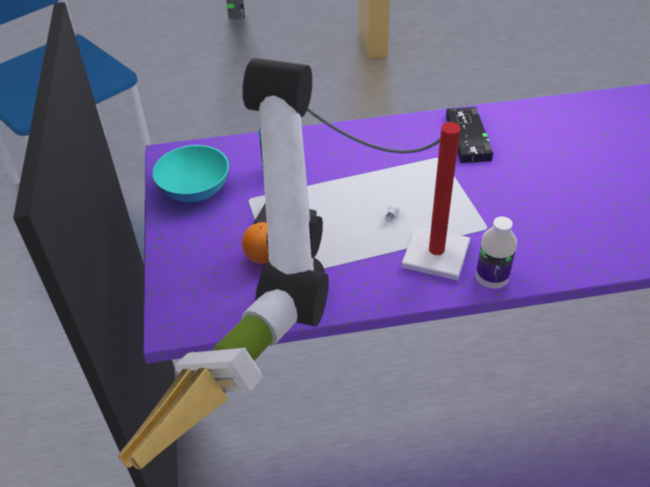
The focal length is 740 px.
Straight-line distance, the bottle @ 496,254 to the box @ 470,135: forty-one centimetres.
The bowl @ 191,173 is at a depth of one hundred fifty-one centimetres.
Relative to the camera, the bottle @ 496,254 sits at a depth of one hundred twenty-two centimetres.
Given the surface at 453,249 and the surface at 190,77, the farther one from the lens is the surface at 190,77.
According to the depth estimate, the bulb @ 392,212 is one hundred forty centimetres from the camera.
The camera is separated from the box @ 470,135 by one hundred fifty-five centimetres.
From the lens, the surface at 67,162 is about one hundred twenty-one centimetres away.
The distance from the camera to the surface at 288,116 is ninety-five centimetres.
